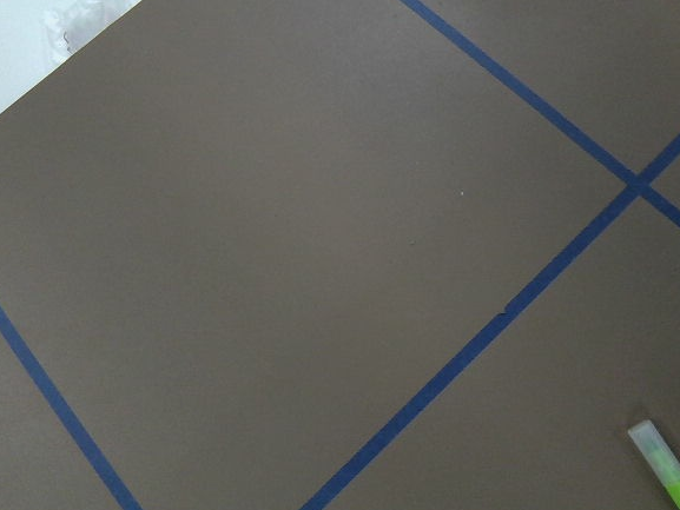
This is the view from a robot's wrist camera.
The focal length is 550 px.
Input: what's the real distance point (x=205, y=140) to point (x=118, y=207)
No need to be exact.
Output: 9 centimeters.
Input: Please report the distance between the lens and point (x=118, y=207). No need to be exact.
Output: 43 centimeters.
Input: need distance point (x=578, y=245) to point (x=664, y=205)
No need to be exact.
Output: 7 centimeters.
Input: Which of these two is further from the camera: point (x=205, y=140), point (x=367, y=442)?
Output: Point (x=205, y=140).
